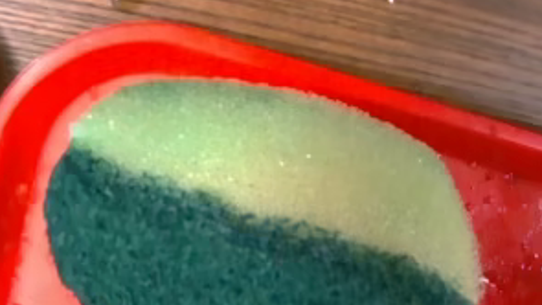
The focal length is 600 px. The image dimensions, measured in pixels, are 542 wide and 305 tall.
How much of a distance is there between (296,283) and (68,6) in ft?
0.414

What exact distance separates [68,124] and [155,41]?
3.9 cm

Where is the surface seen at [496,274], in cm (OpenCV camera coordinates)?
(7.4, 4.1, 20.4)

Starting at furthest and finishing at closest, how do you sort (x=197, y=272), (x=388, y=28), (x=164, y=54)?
1. (x=388, y=28)
2. (x=164, y=54)
3. (x=197, y=272)

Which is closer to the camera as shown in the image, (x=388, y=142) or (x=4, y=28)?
(x=388, y=142)

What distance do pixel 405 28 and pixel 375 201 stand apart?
0.384 ft

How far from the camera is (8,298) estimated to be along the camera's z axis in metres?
0.184

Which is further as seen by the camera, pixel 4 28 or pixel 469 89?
pixel 469 89

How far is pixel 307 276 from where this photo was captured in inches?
2.83

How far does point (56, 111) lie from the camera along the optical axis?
167 millimetres

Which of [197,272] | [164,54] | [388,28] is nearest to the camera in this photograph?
[197,272]

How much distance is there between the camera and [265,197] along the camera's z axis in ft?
0.235

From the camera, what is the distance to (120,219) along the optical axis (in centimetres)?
7.0

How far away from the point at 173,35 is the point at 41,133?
0.050m

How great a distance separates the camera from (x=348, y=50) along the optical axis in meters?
0.181

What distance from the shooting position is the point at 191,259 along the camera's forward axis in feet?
0.231

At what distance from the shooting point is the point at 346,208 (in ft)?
0.242

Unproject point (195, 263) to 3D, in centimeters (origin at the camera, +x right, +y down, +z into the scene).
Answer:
(-0.9, 1.3, 7.1)

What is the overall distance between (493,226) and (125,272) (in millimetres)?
157

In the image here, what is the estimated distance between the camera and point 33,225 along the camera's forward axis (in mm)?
179

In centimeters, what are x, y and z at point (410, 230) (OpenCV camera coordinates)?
(1.7, 1.0, 7.5)

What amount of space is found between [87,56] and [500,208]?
13.6 centimetres

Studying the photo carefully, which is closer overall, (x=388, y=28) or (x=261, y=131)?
(x=261, y=131)
